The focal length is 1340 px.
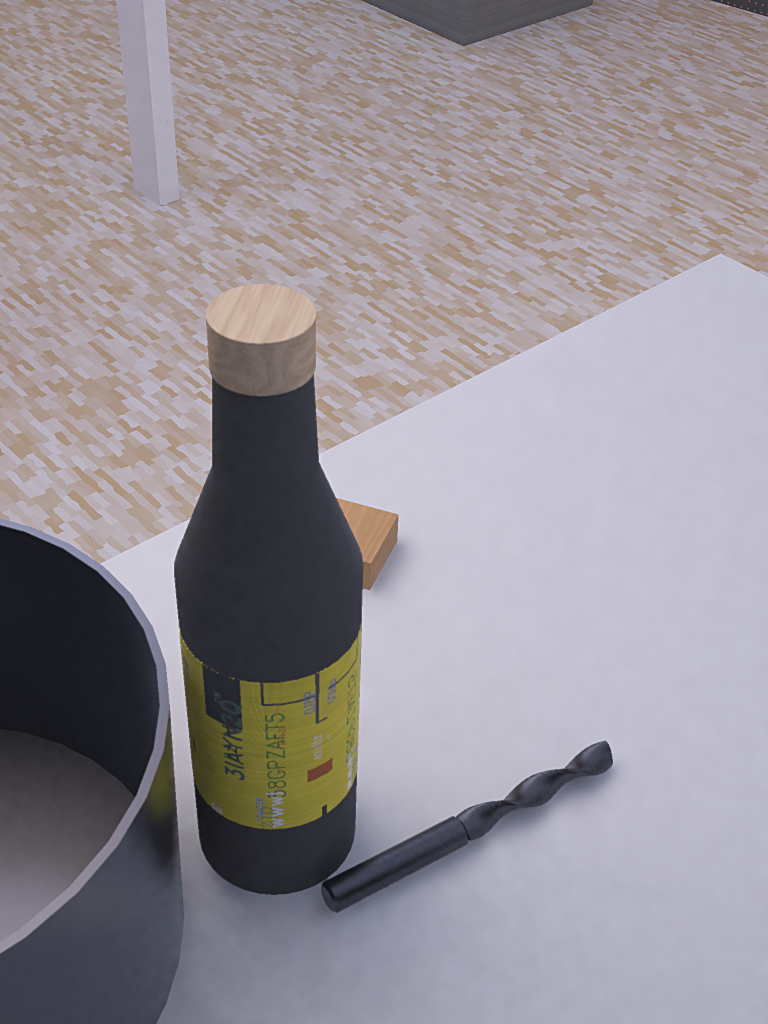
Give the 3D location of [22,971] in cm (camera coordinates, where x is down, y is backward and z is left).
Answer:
(12.2, -35.5, 9.6)

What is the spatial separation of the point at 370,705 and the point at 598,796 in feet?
0.332

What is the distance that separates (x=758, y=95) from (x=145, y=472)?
175.0 cm

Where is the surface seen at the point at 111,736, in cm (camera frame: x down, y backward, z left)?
(8.5, -50.9, 10.4)

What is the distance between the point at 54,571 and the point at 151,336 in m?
1.663

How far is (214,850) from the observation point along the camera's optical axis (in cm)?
48.9

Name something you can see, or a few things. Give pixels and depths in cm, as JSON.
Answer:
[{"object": "bottle", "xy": [270, 611], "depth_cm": 40.0}]

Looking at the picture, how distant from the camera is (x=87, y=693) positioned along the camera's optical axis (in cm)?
50.5

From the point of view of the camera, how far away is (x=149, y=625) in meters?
0.434

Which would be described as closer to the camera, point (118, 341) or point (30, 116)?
point (118, 341)

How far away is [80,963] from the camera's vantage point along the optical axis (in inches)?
14.87

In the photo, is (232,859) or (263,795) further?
(232,859)

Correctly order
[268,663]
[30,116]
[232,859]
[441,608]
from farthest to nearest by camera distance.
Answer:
[30,116]
[441,608]
[232,859]
[268,663]

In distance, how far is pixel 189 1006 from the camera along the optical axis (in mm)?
457

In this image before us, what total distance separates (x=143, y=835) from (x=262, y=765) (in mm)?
63

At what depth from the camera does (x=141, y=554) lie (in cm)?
62.9

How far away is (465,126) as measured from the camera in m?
2.708

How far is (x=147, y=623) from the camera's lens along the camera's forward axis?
0.435 metres
